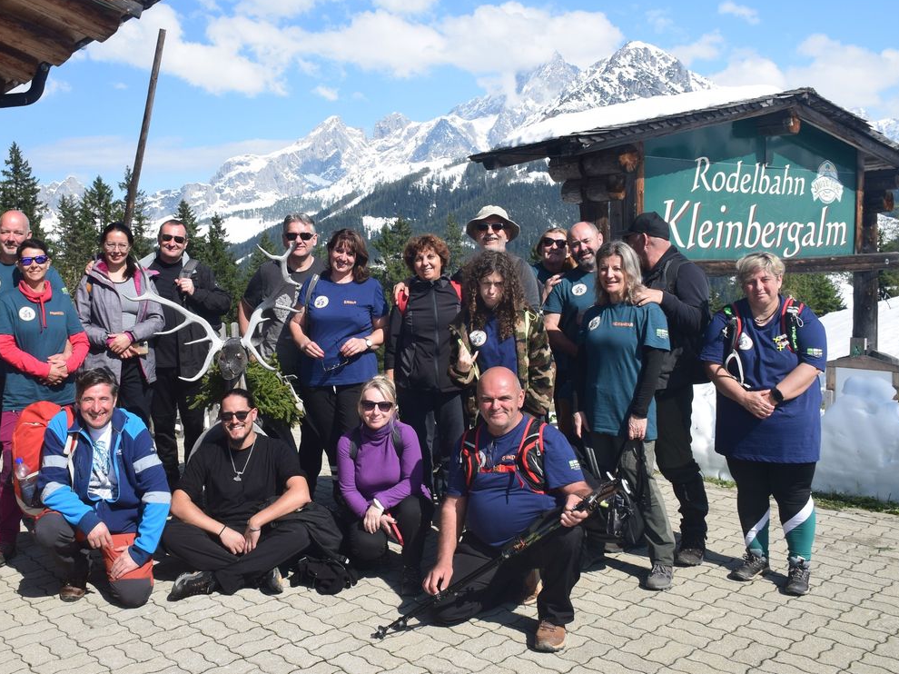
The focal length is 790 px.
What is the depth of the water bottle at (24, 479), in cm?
441.0
